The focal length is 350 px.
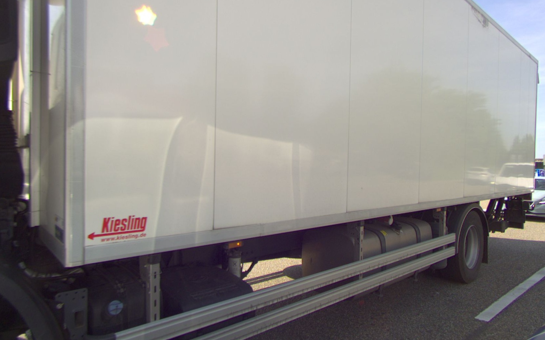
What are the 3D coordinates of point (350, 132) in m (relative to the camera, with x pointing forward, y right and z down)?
(2.80, 0.63, -0.29)

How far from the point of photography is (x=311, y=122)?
246cm

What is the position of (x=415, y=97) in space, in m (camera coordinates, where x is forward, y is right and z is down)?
(3.50, 1.43, -0.70)

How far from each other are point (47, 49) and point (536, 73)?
7984 millimetres

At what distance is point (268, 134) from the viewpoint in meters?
2.07

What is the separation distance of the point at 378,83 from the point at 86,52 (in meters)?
2.36

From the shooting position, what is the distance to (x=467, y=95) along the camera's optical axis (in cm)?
442

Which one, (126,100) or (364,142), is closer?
(126,100)

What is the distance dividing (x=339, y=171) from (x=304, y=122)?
1.80 feet

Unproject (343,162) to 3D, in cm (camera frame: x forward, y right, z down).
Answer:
(273, 55, -6)

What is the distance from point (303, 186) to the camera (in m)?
2.43

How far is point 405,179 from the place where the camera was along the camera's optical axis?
11.2 ft

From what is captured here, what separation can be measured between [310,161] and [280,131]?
0.45m

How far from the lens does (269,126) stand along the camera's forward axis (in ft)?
6.78

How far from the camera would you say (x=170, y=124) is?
1748mm

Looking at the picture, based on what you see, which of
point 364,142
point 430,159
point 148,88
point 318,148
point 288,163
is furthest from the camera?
point 430,159

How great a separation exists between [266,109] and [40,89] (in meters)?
1.22

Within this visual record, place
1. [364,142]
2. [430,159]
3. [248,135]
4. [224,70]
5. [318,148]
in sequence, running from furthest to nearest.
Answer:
[430,159] → [364,142] → [318,148] → [248,135] → [224,70]

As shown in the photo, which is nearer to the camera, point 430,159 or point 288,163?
point 288,163

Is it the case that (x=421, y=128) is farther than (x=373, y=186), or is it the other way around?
(x=421, y=128)

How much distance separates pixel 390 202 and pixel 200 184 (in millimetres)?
2029

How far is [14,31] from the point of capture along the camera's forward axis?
1357mm

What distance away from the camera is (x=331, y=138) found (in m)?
2.65
